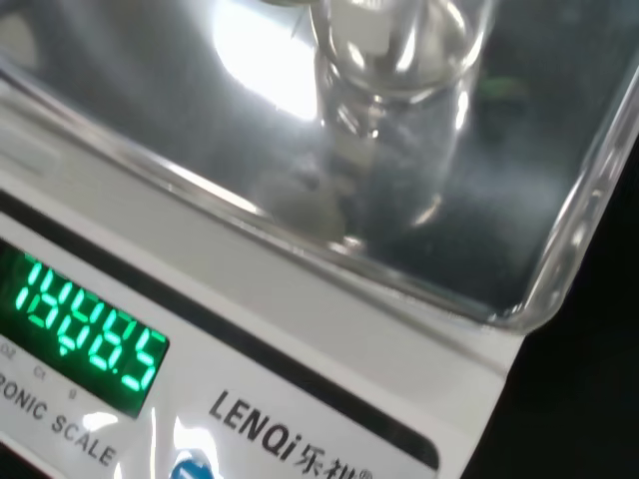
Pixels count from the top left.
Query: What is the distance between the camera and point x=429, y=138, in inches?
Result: Maybe 6.5 in.
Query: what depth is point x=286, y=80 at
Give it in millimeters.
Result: Point x=286, y=80 sits about 173 mm away.
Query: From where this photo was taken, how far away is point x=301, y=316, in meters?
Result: About 0.161 m from the camera.
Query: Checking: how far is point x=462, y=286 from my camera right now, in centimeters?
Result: It's about 14.7 cm away.
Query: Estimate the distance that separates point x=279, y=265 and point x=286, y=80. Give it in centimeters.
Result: approx 5.3 cm
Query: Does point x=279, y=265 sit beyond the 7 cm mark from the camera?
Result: Yes
